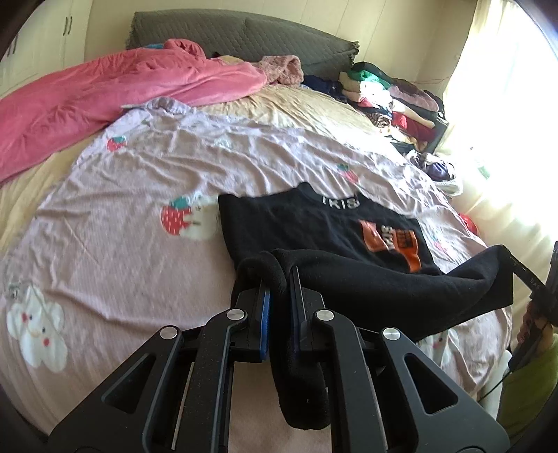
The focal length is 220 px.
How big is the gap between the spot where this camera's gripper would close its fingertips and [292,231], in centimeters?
16.3

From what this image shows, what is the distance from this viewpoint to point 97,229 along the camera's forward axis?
0.223 m

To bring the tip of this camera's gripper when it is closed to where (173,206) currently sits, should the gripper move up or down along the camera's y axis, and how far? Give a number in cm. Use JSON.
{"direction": "up", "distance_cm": 5.8}

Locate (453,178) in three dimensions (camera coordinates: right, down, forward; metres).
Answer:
(1.406, -0.349, 1.274)

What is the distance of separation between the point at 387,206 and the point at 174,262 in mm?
454

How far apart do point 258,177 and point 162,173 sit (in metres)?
0.176

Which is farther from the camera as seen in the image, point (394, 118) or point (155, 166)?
point (394, 118)

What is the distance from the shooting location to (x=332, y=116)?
1006 mm

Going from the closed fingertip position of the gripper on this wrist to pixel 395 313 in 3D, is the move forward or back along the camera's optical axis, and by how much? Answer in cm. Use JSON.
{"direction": "forward", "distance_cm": 2.1}

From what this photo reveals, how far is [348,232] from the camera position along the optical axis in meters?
0.331

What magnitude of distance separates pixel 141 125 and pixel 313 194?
503 millimetres

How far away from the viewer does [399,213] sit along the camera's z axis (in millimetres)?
437

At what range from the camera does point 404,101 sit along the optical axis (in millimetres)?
1401

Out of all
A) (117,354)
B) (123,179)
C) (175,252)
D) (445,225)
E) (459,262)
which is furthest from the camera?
(445,225)

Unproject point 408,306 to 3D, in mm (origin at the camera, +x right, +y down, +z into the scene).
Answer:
(113, 74, 153)

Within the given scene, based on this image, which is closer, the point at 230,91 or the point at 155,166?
the point at 155,166

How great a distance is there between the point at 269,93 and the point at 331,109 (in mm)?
384

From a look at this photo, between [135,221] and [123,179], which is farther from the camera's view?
[123,179]

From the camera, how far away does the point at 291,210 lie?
32.1cm

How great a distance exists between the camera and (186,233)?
0.268m

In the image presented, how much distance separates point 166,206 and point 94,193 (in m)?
0.144

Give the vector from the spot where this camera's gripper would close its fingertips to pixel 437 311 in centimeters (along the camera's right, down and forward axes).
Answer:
(15.3, 5.1, 2.0)

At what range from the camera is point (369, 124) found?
114.3 centimetres

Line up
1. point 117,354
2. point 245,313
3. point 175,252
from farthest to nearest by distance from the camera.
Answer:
1. point 175,252
2. point 117,354
3. point 245,313

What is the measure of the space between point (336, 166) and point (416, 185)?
33.3 cm

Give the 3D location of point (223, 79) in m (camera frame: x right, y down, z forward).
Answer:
(-0.230, -0.594, 0.730)

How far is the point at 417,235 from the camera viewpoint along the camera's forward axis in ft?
1.247
